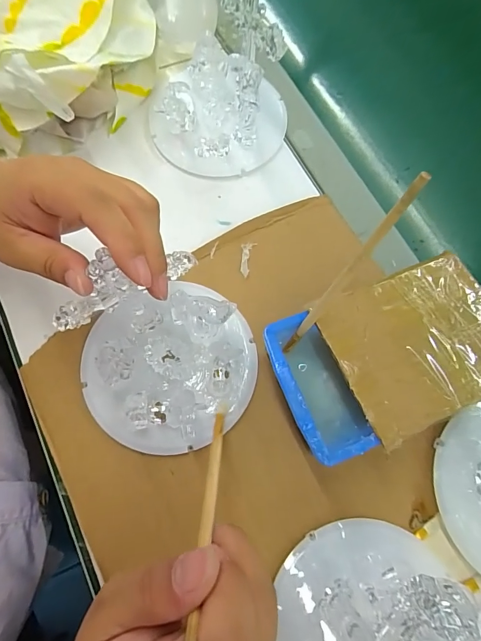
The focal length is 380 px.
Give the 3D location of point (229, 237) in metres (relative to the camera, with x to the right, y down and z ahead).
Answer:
(-0.010, -0.072, 0.327)

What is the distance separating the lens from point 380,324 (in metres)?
0.25

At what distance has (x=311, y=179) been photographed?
35.0 cm

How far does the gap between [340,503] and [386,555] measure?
0.04 metres

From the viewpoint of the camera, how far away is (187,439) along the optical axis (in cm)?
27.0

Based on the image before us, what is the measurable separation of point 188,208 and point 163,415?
0.19m

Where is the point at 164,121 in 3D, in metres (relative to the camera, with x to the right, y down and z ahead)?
(-0.070, -0.185, 0.350)

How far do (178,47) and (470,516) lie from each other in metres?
0.49

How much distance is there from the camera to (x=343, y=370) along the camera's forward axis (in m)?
0.24

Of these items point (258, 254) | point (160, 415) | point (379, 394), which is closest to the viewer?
point (379, 394)

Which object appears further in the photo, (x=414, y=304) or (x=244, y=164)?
(x=244, y=164)

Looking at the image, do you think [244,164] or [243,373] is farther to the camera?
[244,164]

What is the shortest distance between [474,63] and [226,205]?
1.057 ft

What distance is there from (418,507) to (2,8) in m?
0.54

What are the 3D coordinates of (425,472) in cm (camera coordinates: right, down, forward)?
(13.6, 11.2, 27.7)

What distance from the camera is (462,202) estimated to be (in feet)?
1.63

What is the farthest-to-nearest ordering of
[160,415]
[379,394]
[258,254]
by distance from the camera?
[258,254] > [160,415] > [379,394]

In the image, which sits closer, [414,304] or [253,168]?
[414,304]

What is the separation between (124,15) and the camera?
0.35 metres

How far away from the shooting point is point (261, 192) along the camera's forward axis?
1.136 feet

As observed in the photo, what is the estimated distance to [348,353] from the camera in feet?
0.81

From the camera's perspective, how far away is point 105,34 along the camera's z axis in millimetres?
339

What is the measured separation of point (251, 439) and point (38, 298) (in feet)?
0.69
